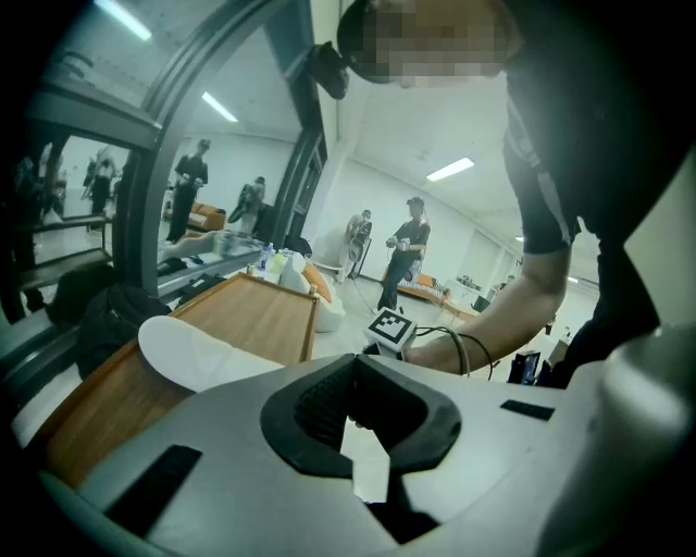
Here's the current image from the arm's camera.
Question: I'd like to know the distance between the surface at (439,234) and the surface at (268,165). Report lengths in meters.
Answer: Somewhere around 4.85 m.

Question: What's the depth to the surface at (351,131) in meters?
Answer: Depth: 2.27 m.

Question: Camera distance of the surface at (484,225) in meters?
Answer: 4.06 m or so.

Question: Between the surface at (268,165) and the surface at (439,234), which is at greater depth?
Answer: The surface at (439,234) lies farther out.

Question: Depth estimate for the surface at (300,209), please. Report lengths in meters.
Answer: I'd estimate 2.42 m.

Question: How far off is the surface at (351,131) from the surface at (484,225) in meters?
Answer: roughly 4.50 m

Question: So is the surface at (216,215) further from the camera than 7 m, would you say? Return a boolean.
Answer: False

